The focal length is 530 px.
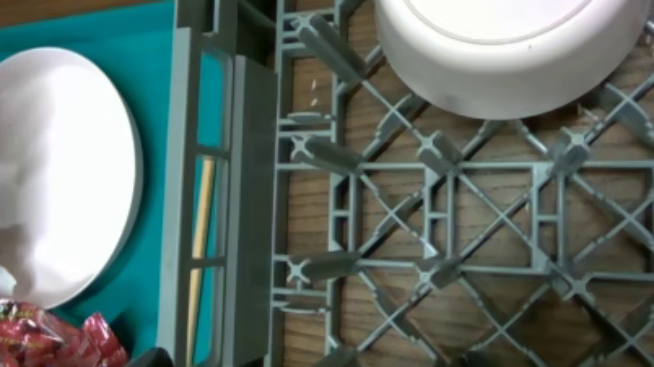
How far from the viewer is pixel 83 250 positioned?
0.361 meters

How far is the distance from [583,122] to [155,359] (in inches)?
9.34

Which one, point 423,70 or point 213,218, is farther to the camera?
point 213,218

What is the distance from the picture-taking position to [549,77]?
0.665 feet

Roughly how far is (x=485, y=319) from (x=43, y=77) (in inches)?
13.54

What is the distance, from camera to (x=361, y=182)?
0.292 metres

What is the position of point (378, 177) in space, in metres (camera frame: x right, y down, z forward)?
(0.028, -0.003, 0.291)

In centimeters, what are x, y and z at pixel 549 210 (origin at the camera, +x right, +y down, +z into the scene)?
(10.8, 1.3, 25.9)

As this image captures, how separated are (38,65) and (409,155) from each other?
0.279 metres

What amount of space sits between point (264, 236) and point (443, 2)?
0.155 meters

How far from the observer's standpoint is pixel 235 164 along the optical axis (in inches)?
10.46

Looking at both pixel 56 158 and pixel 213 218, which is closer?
pixel 213 218

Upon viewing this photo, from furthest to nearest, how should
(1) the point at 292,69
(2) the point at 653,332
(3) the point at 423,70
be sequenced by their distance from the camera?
(1) the point at 292,69, (2) the point at 653,332, (3) the point at 423,70

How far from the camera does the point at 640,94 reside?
0.248 meters

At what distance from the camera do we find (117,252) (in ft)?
1.132

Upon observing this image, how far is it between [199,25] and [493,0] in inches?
5.30

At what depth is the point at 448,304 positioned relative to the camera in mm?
279

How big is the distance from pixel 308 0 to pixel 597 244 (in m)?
0.210

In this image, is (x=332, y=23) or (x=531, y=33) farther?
(x=332, y=23)

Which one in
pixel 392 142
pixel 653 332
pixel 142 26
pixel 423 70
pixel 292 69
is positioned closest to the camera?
pixel 423 70

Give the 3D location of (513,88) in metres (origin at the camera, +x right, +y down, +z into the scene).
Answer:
(0.073, -0.037, 0.209)

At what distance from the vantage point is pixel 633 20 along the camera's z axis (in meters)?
0.202

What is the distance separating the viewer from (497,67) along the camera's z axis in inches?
7.79
